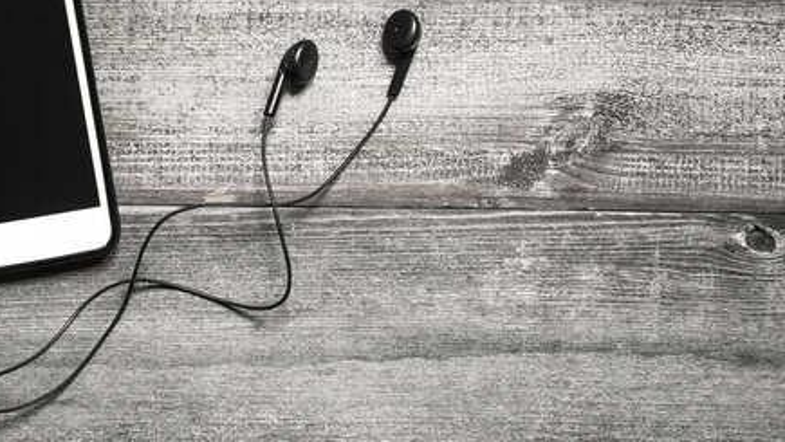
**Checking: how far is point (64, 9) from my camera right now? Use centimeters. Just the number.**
58.2

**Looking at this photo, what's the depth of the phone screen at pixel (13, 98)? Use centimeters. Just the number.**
58.3

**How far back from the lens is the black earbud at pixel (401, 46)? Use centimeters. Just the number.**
57.5

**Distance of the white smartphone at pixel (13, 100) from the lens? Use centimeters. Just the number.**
58.3

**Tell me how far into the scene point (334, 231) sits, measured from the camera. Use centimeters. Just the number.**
58.5

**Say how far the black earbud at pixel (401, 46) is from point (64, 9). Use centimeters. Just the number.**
12.5

